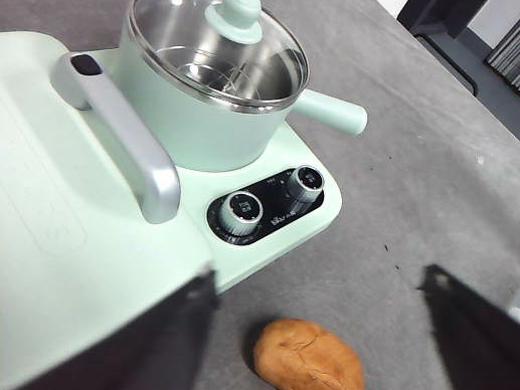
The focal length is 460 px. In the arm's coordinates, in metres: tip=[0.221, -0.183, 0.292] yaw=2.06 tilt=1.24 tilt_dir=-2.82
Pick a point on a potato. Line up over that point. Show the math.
Potato: pixel (309, 365)
Spot straight below the gripper: below the picture
Offset right in the picture ≈ 0.089 m
Offset up in the picture ≈ 0.091 m
Picture right, in the arm's axes = (cos(yaw), sin(yaw)) = (cos(2.06), sin(2.06)) = (-0.470, 0.883)
Picture up, in the arm's axes = (-sin(yaw), cos(yaw)) = (-0.883, -0.470)
Move = offset right · picture right + offset up · picture up = 0.089 · (-0.470, 0.883) + 0.091 · (-0.883, -0.470) = (-0.122, 0.036) m
New position = tip + move = (0.221, -0.183) + (-0.122, 0.036) = (0.099, -0.147) m
Length of the move = √((-0.122)² + 0.036²) = 0.127 m
Lined up before the move (within 0.02 m)? 0.127 ≥ 0.02, so no
